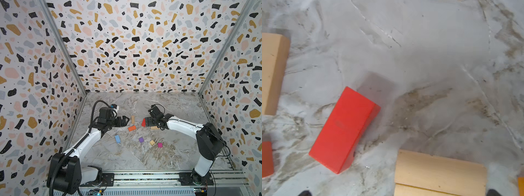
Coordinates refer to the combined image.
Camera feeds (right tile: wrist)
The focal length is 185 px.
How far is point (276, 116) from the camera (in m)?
0.185
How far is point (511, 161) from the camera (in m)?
0.164
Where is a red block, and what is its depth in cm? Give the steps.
Position in the image: (344, 128)
Edge pixels: (326, 121), (359, 139)
Apparent span = √((359 - 326)² + (139 - 121)²) = 38 px
Physical span ≈ 3.1 cm
Depth = focal length × physical span / apparent span = 185 × 3.1 / 38 = 15.1 cm
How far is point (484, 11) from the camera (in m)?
0.186
